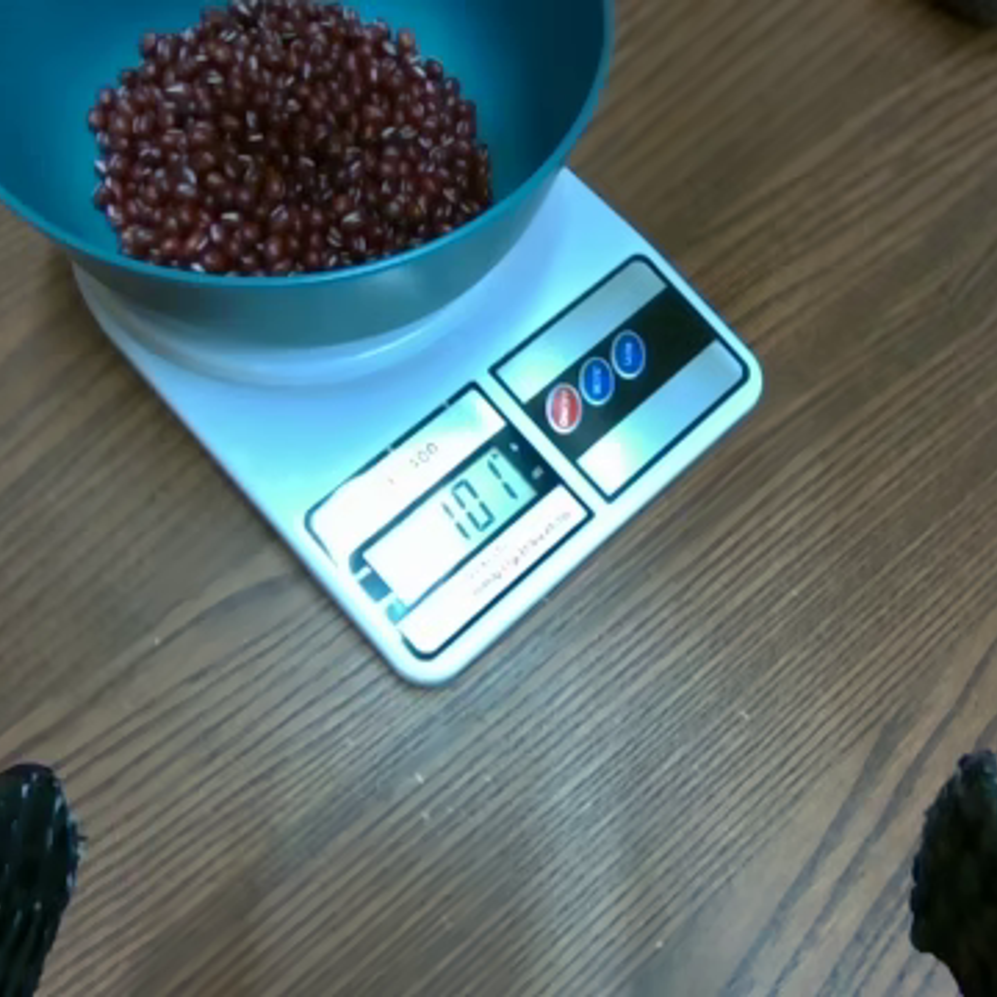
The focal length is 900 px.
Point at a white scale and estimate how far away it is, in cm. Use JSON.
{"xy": [450, 447], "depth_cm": 27.0}
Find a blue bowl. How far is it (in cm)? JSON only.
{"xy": [20, 56], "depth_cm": 24.0}
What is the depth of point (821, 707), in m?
0.27
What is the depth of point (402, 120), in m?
0.28
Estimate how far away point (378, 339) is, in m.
0.25
